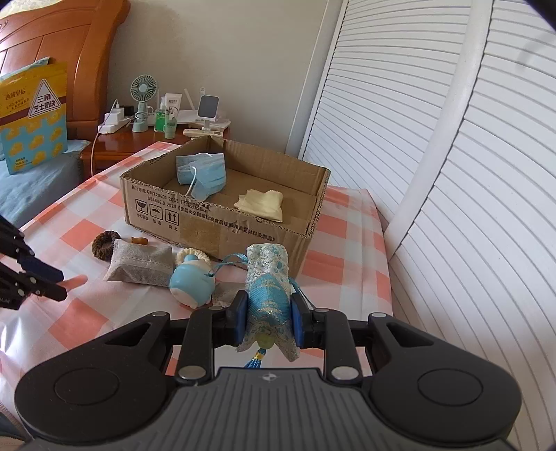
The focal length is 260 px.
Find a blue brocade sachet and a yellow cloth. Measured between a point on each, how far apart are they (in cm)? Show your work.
Blue brocade sachet: pixel (269, 288), depth ≈ 13.5 cm
Yellow cloth: pixel (262, 205), depth ≈ 39.4 cm
Difference in the image plane ≈ 7.7 cm
Depth difference = 39.4 - 13.5 = 25.9 cm
Straight-line distance = √(difference in the image plane² + depth difference²) = √(7.7² + 25.9²) = 27.0 cm
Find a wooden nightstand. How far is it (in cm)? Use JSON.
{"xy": [139, 139], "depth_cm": 71.6}
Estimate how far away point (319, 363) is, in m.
0.229
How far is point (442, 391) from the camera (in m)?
0.047
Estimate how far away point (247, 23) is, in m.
0.743
